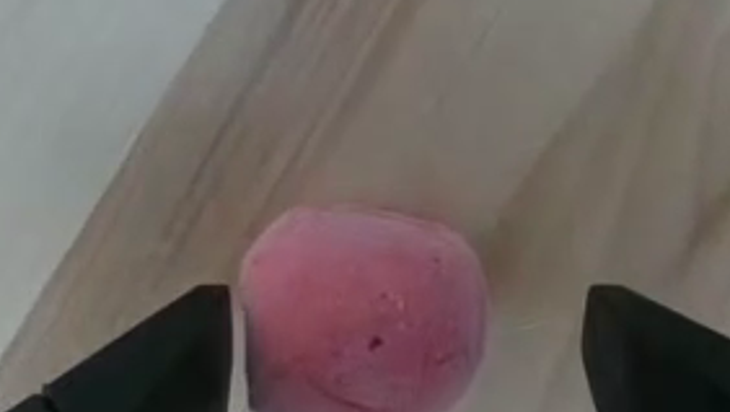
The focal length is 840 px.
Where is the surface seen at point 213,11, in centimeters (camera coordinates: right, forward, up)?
(-2.0, 10.9, 2.6)

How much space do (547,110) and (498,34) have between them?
1.2cm

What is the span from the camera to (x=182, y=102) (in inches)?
4.42

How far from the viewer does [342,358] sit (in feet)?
0.33

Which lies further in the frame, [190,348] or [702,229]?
[702,229]

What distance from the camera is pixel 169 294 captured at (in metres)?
0.12

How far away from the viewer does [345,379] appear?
0.10 meters

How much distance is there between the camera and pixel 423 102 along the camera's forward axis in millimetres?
111

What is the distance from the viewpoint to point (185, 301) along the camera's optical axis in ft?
0.33

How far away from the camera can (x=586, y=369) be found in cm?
10.9

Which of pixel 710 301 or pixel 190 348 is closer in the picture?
pixel 190 348

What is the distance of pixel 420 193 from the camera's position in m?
0.11

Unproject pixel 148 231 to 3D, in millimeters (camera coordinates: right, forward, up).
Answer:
(-30, 116, -4)

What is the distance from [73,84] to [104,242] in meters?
0.02

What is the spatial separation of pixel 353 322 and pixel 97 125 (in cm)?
4.5

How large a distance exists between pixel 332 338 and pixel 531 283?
0.104 ft

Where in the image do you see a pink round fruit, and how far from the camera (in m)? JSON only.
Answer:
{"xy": [363, 327], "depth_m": 0.099}
